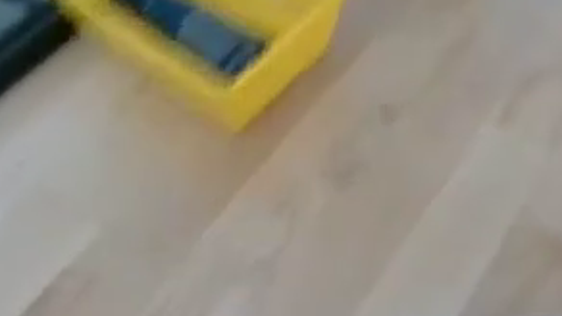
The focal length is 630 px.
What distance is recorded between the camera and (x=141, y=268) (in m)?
0.340

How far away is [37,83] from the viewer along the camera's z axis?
0.418 meters

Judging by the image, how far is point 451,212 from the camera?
1.140ft

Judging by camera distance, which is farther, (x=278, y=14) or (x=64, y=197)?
(x=278, y=14)

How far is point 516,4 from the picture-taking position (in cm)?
44.4

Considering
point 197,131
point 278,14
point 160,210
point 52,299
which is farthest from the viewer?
point 278,14

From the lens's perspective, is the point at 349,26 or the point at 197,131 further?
the point at 349,26

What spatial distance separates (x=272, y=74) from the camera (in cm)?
37.3

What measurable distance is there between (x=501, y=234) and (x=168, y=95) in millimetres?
219

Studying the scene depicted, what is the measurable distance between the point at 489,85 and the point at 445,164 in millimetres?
72

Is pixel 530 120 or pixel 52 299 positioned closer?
pixel 52 299

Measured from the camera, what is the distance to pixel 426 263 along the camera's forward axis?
330 mm

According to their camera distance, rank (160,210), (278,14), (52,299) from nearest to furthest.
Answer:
(52,299) < (160,210) < (278,14)

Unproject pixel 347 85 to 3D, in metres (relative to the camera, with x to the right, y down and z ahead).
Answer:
(0.044, -0.046, 0.407)

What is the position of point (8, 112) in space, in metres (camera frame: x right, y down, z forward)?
(-0.159, -0.025, 0.406)

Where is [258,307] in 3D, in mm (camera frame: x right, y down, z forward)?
(-11, 77, 323)

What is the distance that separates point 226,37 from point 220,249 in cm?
14.1

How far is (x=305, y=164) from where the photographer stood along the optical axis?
1.224ft

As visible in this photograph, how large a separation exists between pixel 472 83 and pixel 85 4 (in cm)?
23.4

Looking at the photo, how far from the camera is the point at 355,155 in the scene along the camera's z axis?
37.5 centimetres

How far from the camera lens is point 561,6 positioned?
1.445 feet

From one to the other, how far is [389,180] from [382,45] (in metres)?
0.108

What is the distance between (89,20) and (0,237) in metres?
0.135
